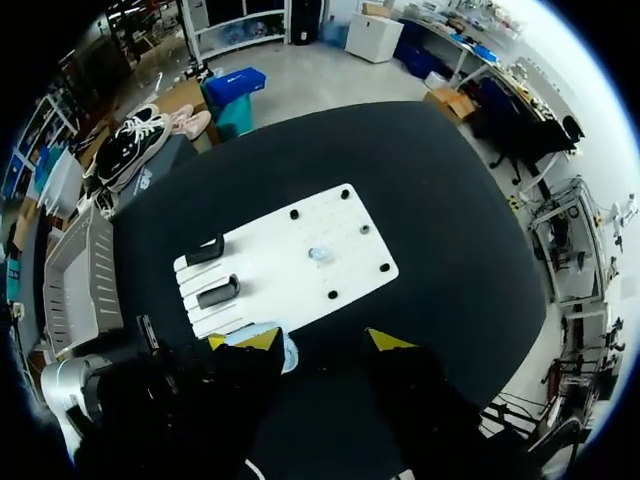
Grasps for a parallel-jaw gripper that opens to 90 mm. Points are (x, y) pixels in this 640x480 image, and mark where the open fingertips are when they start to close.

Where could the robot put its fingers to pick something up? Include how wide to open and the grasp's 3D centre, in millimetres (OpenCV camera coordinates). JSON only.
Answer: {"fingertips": [[218, 280], [229, 309]], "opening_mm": 43, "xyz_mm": [-132, 57, 251]}

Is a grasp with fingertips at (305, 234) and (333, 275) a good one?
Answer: Yes

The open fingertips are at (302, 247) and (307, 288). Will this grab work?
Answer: No

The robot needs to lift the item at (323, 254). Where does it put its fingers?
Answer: [[311, 269], [321, 245]]

